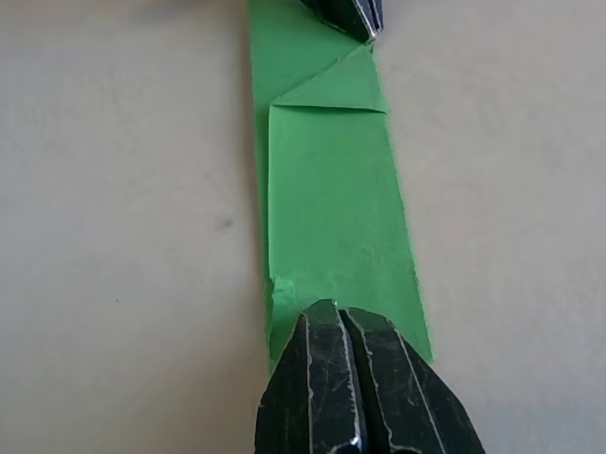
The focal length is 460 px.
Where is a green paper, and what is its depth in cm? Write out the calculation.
Location: (336, 242)
Edges: (259, 178), (395, 170)
Size in pixels = sqrt((395 - 259)^2 + (178 - 170)^2) = 136 px
Real size ≈ 3.7 cm
Distance from the camera = focal length * real size / size in pixels = 460 * 3.7 / 136 = 12.5 cm
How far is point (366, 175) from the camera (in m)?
0.12
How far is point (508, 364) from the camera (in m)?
0.10
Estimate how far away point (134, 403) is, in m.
0.10
